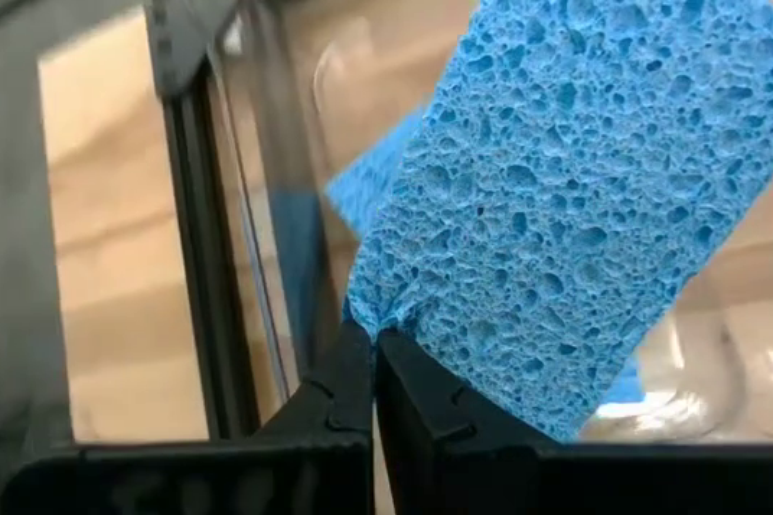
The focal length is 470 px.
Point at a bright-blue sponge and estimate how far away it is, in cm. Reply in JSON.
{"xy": [597, 150], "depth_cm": 10.1}
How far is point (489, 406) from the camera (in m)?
0.07
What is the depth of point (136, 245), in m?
0.28
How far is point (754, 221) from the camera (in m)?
0.19
